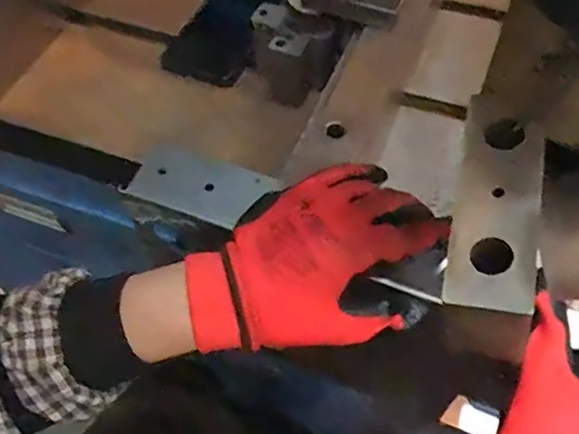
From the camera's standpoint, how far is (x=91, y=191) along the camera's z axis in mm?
528

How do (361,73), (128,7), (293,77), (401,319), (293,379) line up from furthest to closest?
1. (293,379)
2. (128,7)
3. (293,77)
4. (361,73)
5. (401,319)

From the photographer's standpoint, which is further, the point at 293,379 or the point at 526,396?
the point at 293,379

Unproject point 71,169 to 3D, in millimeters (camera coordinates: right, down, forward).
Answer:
(-193, -42, 505)

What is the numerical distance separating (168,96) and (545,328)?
0.42 m

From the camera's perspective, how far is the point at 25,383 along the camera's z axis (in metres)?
0.30

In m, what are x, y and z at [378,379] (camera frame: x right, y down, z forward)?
(0.140, 0.256, 0.894)

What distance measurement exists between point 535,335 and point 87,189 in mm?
403

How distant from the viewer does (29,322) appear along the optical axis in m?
0.30

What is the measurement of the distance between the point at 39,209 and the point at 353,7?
1.259 ft

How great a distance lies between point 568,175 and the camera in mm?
199

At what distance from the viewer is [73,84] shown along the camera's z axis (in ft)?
1.65

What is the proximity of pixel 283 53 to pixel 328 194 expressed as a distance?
20.9cm

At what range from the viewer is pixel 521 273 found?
152 millimetres

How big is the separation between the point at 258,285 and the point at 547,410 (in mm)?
154

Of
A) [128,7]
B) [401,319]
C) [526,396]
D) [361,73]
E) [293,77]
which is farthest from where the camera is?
[128,7]

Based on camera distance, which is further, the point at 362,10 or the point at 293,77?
the point at 293,77

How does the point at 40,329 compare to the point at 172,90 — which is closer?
the point at 40,329

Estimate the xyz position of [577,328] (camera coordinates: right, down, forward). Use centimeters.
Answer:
(15.4, 6.0, 30.4)

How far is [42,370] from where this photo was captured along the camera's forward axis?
0.963ft

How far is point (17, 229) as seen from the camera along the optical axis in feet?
2.11

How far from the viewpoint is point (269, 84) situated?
49.9 centimetres
